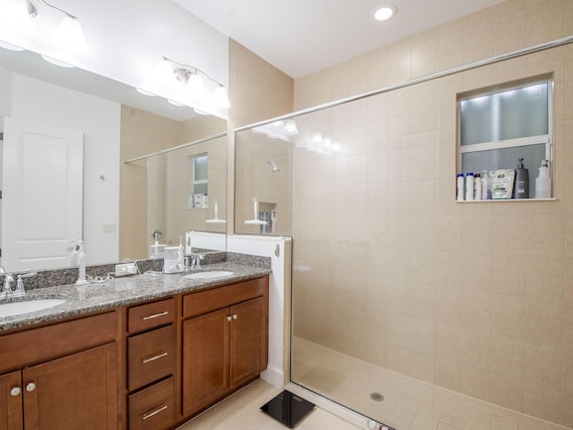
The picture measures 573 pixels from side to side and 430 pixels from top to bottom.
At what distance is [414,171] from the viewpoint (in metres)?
2.03

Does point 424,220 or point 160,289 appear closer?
point 160,289

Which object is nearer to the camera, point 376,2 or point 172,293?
point 172,293

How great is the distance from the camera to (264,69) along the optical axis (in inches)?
111

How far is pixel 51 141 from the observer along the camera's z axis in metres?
1.54

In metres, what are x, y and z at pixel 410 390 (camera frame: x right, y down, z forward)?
(0.86, 1.22, 1.94)

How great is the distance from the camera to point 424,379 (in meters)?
2.00

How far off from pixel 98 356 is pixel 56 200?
3.02 feet

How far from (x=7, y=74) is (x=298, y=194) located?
1.93 meters

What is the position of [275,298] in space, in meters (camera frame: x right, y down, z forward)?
(-0.09, 0.65, 2.15)

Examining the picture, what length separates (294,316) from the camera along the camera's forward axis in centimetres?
221

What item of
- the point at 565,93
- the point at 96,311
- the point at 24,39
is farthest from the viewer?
the point at 565,93

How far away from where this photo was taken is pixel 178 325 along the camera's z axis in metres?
1.54

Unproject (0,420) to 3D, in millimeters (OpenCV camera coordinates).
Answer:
(-1034, 742, 981)

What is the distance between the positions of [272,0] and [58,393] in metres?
2.61

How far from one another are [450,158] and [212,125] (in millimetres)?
1937

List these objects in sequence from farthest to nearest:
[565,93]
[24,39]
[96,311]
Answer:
1. [565,93]
2. [24,39]
3. [96,311]

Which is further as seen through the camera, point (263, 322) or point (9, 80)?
point (263, 322)

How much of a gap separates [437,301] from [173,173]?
89.1 inches

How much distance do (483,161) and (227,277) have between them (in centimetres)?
208

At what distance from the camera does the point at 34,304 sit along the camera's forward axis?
130 centimetres

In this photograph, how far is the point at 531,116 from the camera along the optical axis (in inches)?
77.2

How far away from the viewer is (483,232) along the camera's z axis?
198cm
